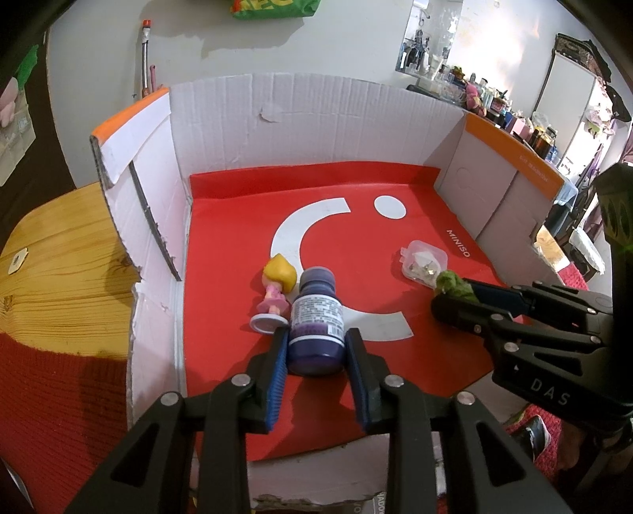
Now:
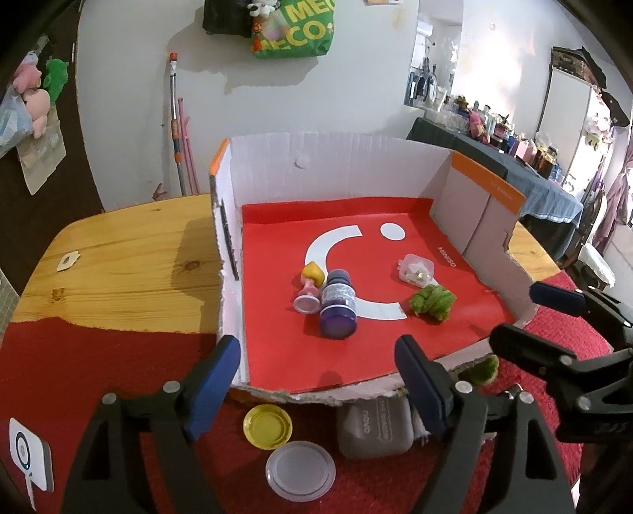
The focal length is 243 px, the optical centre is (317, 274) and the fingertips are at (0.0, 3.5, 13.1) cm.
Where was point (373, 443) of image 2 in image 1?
out of view
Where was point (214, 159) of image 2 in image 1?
[115, 115]
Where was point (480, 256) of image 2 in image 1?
[498, 245]
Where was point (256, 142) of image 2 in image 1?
[207, 90]
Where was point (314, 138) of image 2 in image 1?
[288, 82]
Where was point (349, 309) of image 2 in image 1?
[332, 341]
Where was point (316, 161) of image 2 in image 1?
[291, 113]
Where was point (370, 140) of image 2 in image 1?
[365, 88]
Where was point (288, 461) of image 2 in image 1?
out of view
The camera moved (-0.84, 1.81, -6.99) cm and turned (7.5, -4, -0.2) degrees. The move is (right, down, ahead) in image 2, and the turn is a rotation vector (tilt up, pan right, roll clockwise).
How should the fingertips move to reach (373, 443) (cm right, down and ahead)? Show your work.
Match in image 1: out of view, so can't triangulate
Depth: about 11.7 cm
Right of the camera: about 3.4 cm
Down from the camera: about 10.1 cm
From the fingertips = (right, down, depth) - fingertips = (3.4, 10.1, 11.7) - (0.0, 3.5, 13.1) = (3.4, 6.6, -1.4) cm
Between the fingers? no
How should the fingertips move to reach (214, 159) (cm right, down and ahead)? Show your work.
Match in image 1: (115, 115)
Lens distortion: too large to triangulate
Depth: about 14.7 cm
Right of the camera: about -7.3 cm
Down from the camera: about -8.1 cm
From the fingertips = (right, down, depth) - fingertips = (-7.3, -8.1, 14.7) - (0.0, 3.5, 13.1) = (-7.3, -11.6, 1.6) cm
Between the fingers? no
